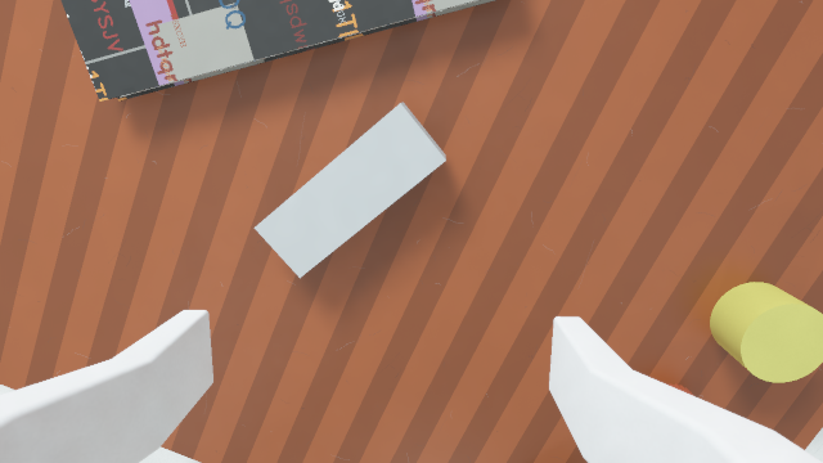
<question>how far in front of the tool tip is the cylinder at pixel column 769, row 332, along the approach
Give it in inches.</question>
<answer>Roughly 3.4 in ahead of the tips.</answer>
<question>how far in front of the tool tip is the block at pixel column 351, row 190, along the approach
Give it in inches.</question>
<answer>Roughly 3.7 in ahead of the tips.</answer>
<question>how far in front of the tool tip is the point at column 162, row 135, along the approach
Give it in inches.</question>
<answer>Roughly 4.6 in ahead of the tips.</answer>
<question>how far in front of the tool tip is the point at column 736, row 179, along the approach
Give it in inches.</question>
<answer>Roughly 4.3 in ahead of the tips.</answer>
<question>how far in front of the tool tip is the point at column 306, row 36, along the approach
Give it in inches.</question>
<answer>Roughly 3.8 in ahead of the tips.</answer>
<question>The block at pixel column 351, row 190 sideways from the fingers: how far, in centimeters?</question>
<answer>2.0 cm left, approximately.</answer>
